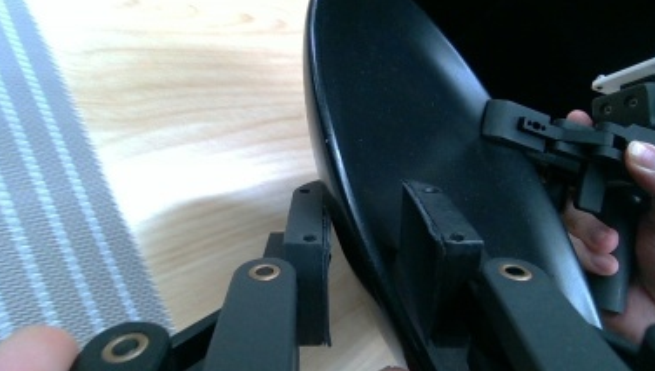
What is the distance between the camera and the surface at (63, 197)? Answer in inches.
About 6.4 inches.
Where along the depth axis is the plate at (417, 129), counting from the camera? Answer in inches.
Its depth is about 7.9 inches.
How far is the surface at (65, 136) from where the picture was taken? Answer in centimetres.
Around 17.5 centimetres.
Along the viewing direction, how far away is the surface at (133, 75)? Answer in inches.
Depth: 8.4 inches.
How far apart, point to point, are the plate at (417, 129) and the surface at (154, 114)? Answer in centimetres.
Close to 14.4 centimetres.
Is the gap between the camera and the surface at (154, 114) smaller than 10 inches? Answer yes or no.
Yes
